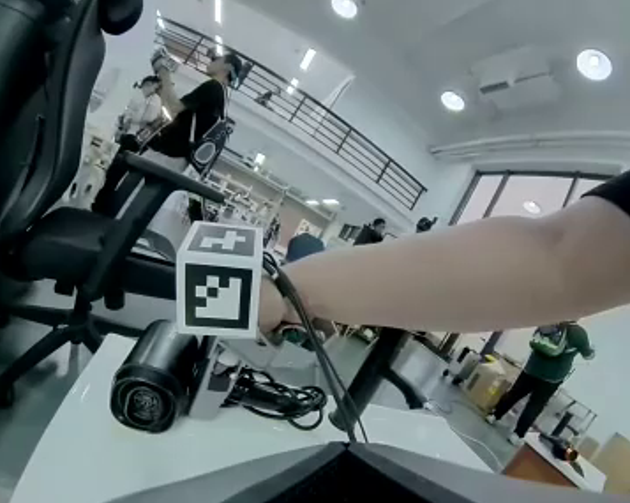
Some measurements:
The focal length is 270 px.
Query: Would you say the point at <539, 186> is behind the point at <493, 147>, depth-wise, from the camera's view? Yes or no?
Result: No.
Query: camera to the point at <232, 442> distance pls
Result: 0.8 feet.
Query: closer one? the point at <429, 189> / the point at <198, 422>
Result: The point at <198, 422>.
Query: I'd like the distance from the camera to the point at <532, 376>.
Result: 7.0 feet.
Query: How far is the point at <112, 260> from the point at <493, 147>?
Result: 21.4 feet.
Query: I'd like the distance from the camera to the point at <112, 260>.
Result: 1.7 feet.
